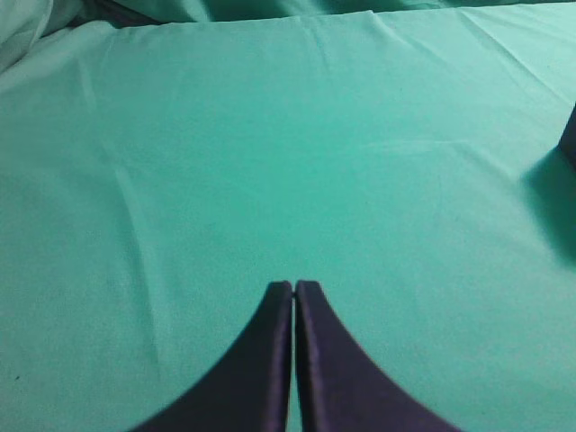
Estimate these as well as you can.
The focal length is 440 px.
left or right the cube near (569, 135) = right
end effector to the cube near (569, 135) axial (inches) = 10.2
